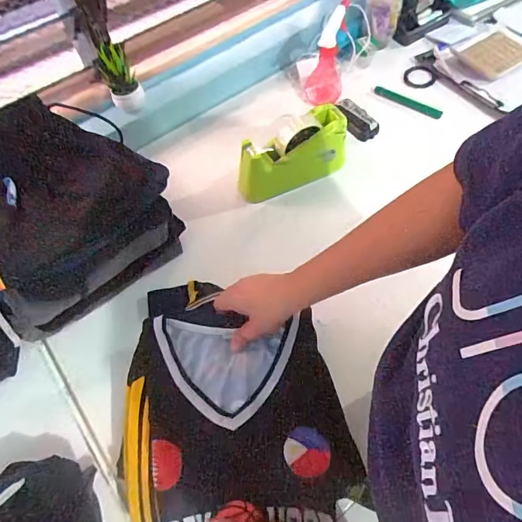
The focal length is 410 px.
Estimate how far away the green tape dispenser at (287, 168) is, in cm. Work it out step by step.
Edge pixels: (238, 181), (346, 129)
True size ~ 21.2 cm
Apparent size = sqrt((346 - 238)**2 + (181 - 129)**2) = 120 px
Depth = focal length * true size / apparent size = 410 * 21.2 / 120 = 72.4 cm
